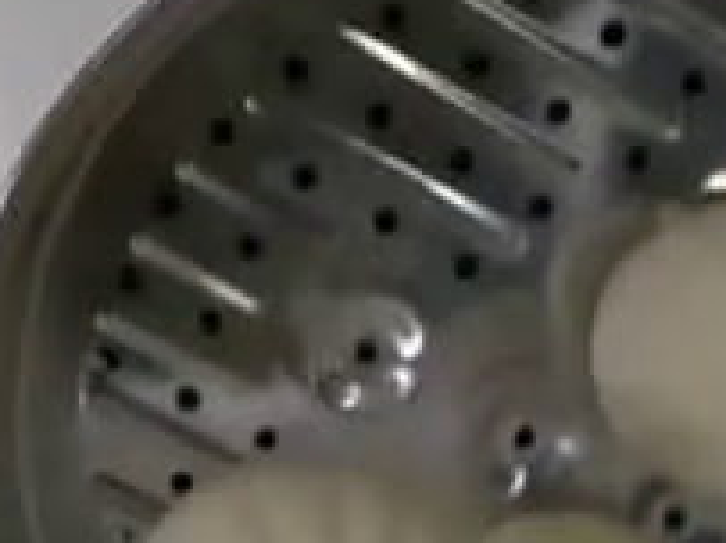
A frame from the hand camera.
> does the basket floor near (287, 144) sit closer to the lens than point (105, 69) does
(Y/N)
N.
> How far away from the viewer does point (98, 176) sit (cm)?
31.3 centimeters.
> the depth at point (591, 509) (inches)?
13.4 inches.
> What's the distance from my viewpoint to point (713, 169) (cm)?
32.8 centimeters.
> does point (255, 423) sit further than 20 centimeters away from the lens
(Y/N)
Y.
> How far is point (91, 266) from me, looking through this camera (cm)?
31.9 centimeters.
